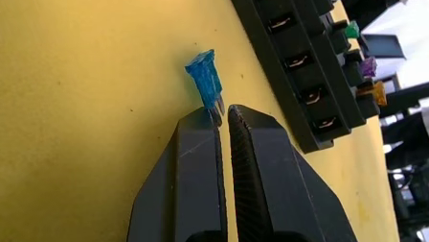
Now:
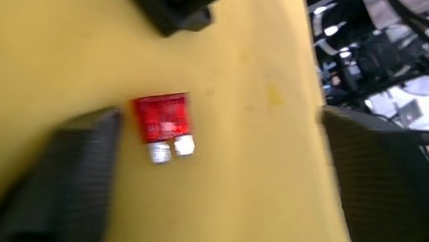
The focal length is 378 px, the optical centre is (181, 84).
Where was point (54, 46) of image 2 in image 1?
hidden
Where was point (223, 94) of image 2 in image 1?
hidden
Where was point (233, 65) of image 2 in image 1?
[337, 180]
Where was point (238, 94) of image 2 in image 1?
hidden
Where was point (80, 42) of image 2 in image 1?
hidden
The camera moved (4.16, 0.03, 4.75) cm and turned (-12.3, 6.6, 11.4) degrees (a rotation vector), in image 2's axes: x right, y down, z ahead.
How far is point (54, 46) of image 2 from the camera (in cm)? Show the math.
Same point in image 1: hidden, so can't triangulate
Depth ≈ 9.0 cm
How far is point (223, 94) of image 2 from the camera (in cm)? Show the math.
Same point in image 1: hidden, so can't triangulate
Depth ≈ 14.8 cm
